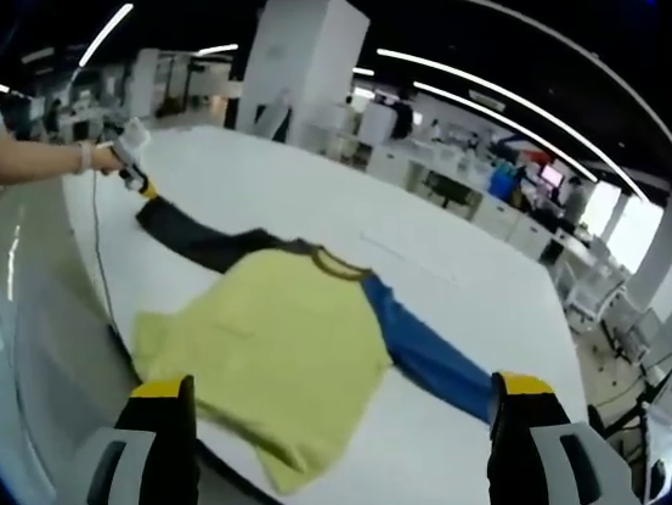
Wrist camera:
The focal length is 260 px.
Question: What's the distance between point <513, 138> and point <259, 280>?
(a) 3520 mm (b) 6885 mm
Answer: (b) 6885 mm

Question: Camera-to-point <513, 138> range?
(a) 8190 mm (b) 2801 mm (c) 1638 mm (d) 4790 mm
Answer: (d) 4790 mm

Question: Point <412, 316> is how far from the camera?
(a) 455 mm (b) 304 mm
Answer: (a) 455 mm

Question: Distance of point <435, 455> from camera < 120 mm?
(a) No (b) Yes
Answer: (a) No

